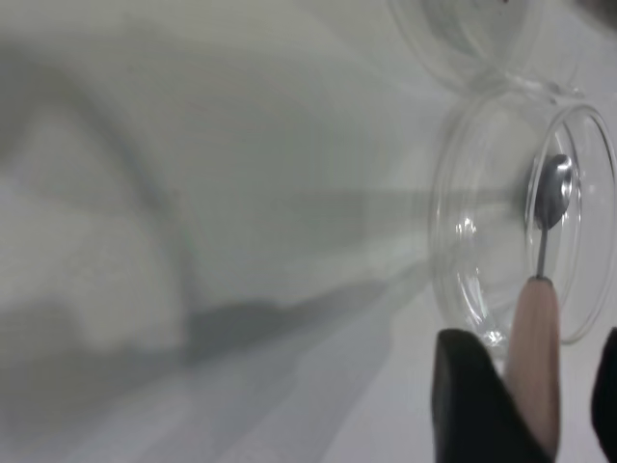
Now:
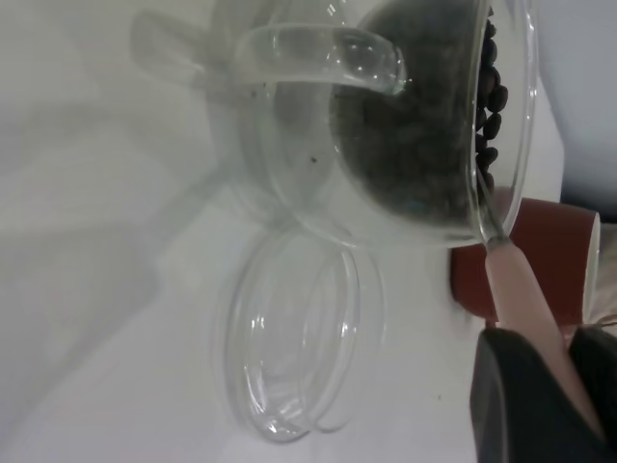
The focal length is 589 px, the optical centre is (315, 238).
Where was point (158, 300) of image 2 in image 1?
[350, 211]
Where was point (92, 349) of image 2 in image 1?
[288, 276]
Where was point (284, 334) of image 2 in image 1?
[498, 232]
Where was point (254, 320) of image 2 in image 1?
[462, 224]
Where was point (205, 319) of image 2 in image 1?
[406, 227]
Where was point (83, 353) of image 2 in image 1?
[280, 282]
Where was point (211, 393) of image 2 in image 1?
[425, 310]
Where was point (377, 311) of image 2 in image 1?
[602, 191]
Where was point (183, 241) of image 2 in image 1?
[367, 136]
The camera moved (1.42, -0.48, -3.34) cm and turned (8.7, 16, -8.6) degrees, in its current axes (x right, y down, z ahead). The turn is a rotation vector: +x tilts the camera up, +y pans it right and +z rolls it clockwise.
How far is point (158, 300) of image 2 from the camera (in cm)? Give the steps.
Same point in image 1: (350, 211)
Lens distortion: small
Corrected for the turn = (350, 211) rotated by (-8.7, -16, 8.6) degrees = (180, 294)
Parallax in x = 180 - 158 = 22 px
Pixels from centre = 180 - 315 = -135 px
Depth = (focal length * move right - pixels from centre * move ahead) / parallax = (589 * 1.42 - (-135) * (-3.34)) / 22 = (836.38 - 450.9) / 22 = 385.48 / 22 = 17.5 cm
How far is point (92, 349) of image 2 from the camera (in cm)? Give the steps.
Same point in image 1: (288, 276)
Lens distortion: small
Corrected for the turn = (288, 276) rotated by (-8.7, -16, 8.6) degrees = (101, 354)
Parallax in x = 101 - 92 = 9 px, too small to triangulate
Depth by eye ~ 15.6 cm
